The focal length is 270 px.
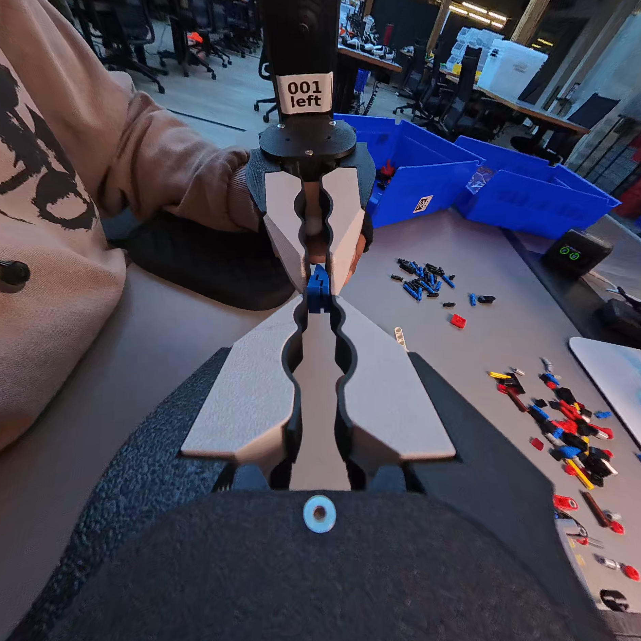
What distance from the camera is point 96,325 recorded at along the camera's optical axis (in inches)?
8.34

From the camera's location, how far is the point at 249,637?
1.45 inches

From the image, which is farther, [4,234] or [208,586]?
[4,234]

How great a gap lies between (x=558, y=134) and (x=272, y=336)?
424.8cm

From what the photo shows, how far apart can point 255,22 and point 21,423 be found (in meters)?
7.07

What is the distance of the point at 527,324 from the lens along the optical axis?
372mm

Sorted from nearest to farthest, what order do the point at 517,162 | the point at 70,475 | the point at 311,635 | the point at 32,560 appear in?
the point at 311,635 < the point at 32,560 < the point at 70,475 < the point at 517,162

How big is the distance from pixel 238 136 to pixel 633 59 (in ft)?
17.67

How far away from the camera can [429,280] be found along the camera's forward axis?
0.38m

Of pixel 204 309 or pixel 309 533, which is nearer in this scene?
pixel 309 533

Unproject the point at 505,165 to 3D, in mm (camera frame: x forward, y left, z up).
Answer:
(675, -455, 381)

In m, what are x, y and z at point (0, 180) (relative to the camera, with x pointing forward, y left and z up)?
(0.182, 0.211, 0.092)

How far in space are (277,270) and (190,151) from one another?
15.9 centimetres

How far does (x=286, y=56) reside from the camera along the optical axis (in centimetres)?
17.4

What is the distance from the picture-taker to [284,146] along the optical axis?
0.654ft

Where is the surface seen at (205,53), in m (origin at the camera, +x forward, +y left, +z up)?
(4.054, 1.681, 3.922)

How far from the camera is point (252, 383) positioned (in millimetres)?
81

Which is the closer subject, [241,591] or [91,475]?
[241,591]

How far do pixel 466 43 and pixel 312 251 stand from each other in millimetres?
6001

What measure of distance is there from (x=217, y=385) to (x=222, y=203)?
0.27 metres

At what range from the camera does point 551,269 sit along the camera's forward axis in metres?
0.51

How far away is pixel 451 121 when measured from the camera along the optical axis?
292.7 cm

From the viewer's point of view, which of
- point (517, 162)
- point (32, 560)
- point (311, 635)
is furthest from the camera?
point (517, 162)
